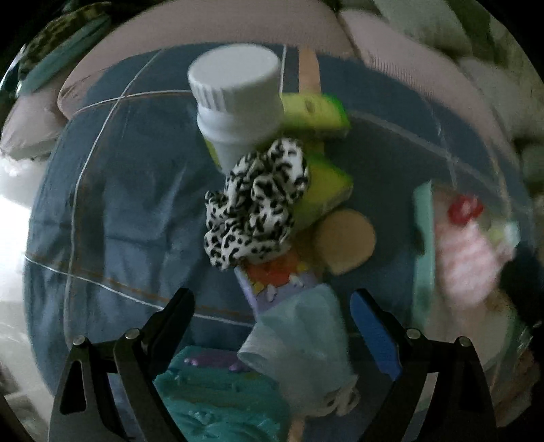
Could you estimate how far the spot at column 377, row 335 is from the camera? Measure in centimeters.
7.5 centimeters.
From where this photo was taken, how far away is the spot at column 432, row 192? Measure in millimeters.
163 millimeters.
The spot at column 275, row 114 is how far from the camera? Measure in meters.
0.111 meters.
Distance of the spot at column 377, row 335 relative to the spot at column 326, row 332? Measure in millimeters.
54 millimeters.
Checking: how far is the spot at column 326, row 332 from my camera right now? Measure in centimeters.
12.3 centimeters.
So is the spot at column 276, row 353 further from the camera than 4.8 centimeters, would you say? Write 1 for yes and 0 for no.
1
